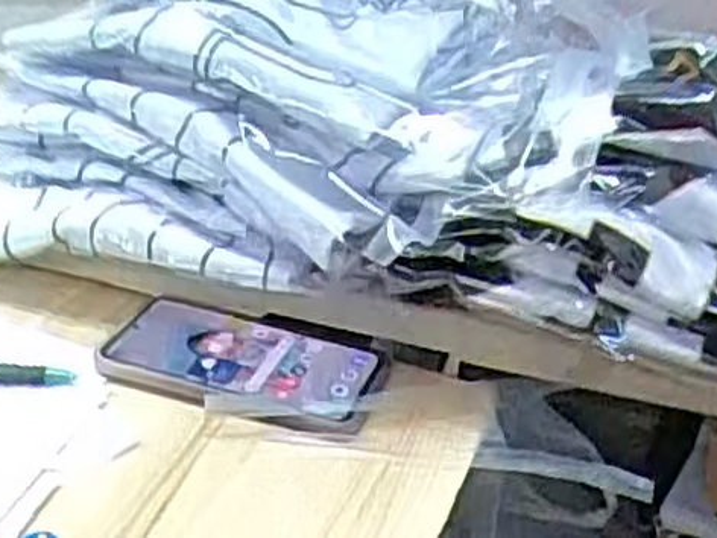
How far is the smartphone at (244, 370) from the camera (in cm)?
62.6
